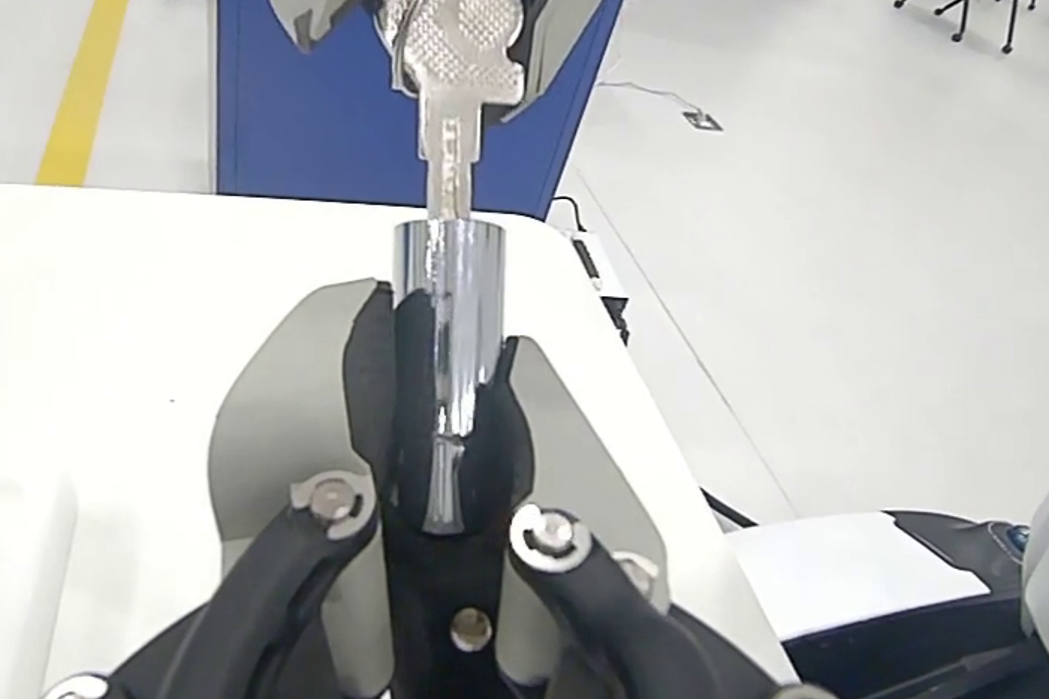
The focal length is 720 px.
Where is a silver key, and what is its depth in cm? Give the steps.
Position in the image: (449, 29)
Edge pixels: (395, 86), (506, 55)
Span in pixels = sqrt((506 - 395)^2 + (86 - 55)^2) = 115 px
Physical span: about 1.9 cm
Distance = focal length * physical span / span in pixels = 720 * 1.9 / 115 = 11.9 cm
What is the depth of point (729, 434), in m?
1.523
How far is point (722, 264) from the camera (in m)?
2.017
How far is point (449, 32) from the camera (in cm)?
11.6
